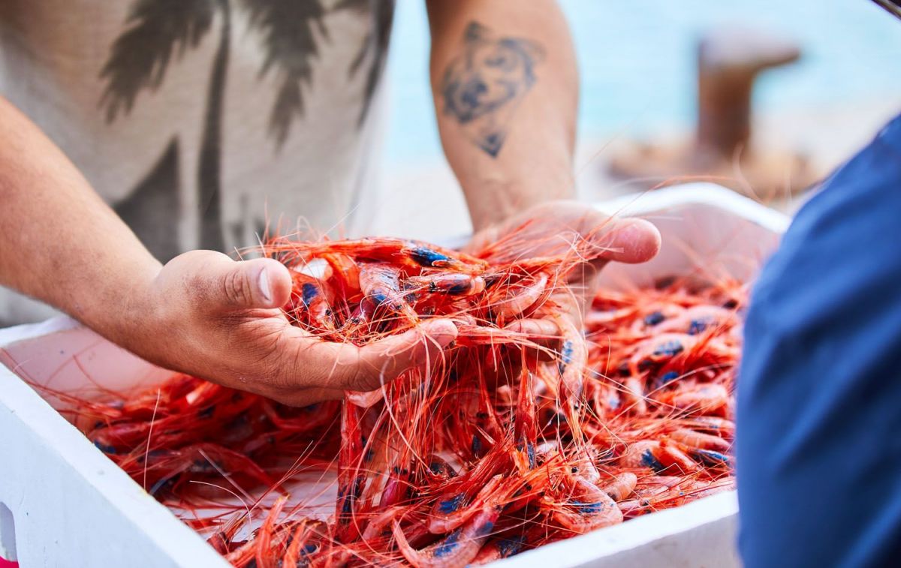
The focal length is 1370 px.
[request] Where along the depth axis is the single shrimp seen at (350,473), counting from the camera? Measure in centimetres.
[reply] ~79.0 cm
